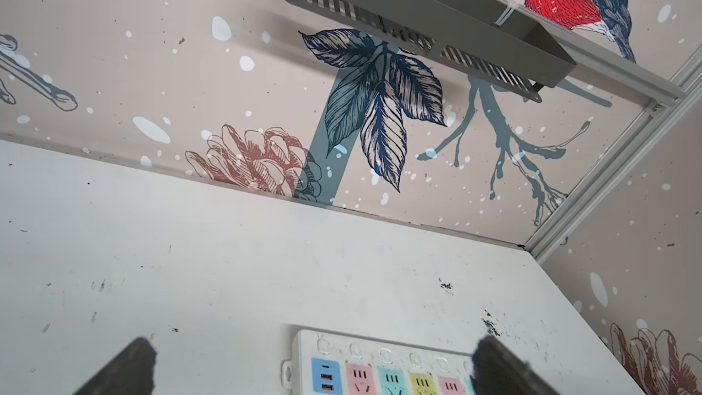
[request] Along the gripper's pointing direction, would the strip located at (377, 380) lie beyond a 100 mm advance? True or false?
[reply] true
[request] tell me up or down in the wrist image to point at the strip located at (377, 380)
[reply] Shift down.
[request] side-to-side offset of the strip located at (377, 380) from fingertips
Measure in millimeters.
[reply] Around 78 mm right.
